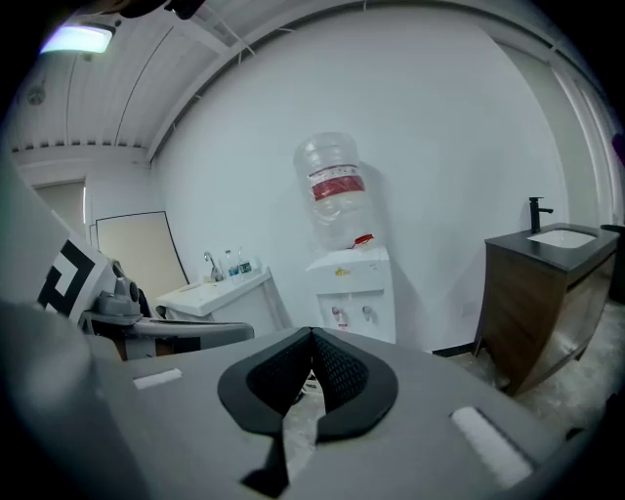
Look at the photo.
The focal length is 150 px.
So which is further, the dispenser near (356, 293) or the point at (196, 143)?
The point at (196, 143)
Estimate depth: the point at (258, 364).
Approximately 5.8 cm
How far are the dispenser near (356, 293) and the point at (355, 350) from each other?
Approximately 44.9 cm
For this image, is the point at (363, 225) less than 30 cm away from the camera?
No
